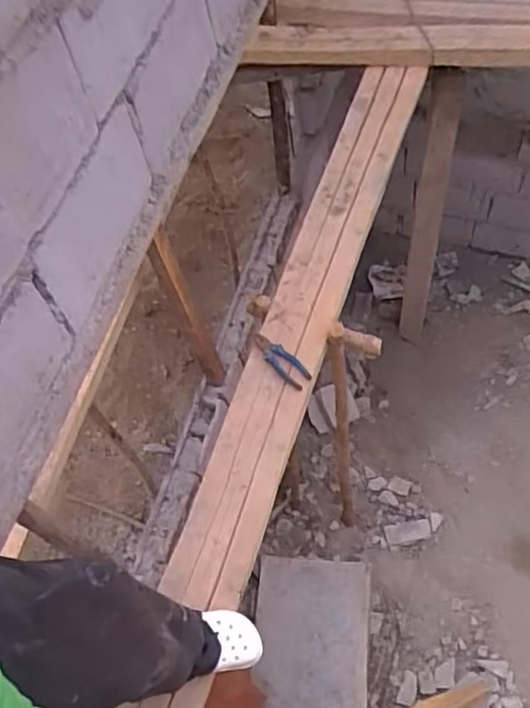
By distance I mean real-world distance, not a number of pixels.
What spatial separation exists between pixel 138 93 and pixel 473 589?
217.0cm

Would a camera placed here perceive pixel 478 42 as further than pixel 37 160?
Yes

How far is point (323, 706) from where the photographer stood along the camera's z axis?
2.255 metres

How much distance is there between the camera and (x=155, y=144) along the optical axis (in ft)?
4.530

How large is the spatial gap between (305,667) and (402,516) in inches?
31.01

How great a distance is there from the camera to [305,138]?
2741 millimetres

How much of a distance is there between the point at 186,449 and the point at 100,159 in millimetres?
1075

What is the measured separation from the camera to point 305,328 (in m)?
1.586

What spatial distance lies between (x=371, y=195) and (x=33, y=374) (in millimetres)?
1030

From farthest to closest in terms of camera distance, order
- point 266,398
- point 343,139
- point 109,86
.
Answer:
point 343,139
point 266,398
point 109,86

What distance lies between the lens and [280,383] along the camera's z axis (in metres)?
1.519

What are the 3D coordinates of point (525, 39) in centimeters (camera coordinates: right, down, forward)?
(76.1, -89.9, 192.2)

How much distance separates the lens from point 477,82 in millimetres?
2606

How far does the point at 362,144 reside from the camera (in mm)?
1896

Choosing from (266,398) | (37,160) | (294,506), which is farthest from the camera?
(294,506)

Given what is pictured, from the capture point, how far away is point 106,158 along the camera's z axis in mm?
1219

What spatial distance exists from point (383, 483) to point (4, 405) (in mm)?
2120

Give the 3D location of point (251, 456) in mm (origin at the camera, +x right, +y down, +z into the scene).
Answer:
(-27, 240, 1451)

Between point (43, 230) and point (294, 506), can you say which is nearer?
point (43, 230)

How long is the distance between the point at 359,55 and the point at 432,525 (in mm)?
1841

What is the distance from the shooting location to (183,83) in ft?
4.732

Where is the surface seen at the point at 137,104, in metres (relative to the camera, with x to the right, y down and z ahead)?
(-0.238, -0.465, 1.299)

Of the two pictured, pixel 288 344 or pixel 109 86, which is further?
pixel 288 344
